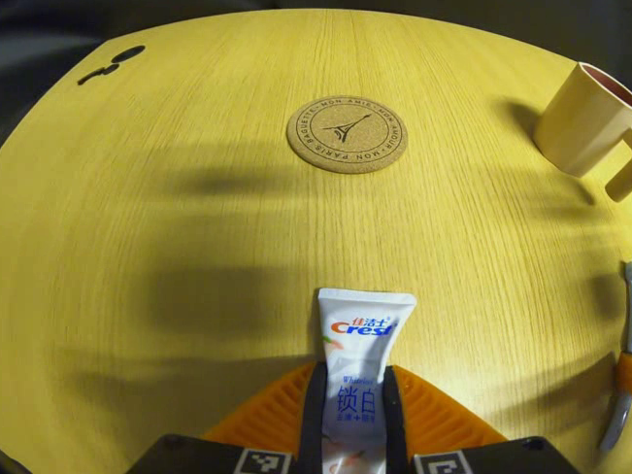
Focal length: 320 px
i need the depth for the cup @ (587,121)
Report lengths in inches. Roughly 6in.
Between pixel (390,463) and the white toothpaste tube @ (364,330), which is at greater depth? The white toothpaste tube @ (364,330).
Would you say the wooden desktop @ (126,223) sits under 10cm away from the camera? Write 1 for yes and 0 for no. 0
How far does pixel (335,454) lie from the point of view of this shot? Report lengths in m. Roughly 0.10m.
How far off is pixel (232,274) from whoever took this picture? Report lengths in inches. Roughly 6in.
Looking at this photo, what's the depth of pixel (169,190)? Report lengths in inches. Roughly 8in.
